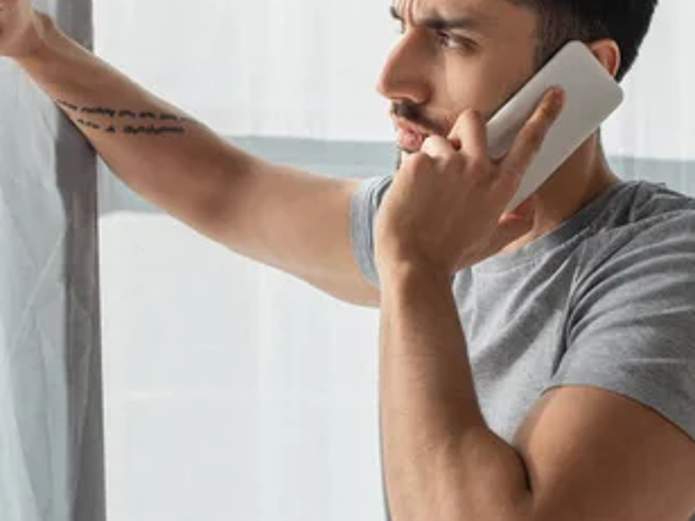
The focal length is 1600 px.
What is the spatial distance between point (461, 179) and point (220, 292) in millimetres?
242

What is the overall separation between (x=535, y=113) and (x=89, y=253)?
362 millimetres

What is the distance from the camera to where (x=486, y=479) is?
107cm

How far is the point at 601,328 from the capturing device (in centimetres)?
117

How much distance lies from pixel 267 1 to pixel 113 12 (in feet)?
0.49

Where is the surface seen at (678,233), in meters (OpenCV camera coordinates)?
(0.25, -0.02, 1.24)

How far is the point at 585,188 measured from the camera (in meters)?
1.36

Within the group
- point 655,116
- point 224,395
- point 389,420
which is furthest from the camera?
point 655,116

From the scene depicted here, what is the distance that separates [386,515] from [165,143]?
14.5 inches

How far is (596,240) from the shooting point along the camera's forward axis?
1293 mm

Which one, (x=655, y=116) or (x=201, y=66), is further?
(x=655, y=116)

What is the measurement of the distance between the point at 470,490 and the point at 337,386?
36 cm

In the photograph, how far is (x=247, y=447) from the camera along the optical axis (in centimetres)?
134

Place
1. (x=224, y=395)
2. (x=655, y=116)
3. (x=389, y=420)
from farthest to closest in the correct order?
(x=655, y=116) → (x=224, y=395) → (x=389, y=420)

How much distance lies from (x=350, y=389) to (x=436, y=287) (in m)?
0.30

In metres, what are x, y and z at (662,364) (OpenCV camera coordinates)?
(0.22, 0.07, 1.12)

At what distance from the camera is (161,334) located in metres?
1.29

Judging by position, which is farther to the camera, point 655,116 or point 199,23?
point 655,116

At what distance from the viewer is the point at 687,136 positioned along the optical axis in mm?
1794

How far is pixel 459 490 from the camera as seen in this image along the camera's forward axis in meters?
1.07

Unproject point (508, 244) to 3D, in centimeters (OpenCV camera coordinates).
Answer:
(14, -1, 138)

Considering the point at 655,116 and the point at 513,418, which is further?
the point at 655,116

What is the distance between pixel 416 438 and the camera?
3.60 feet
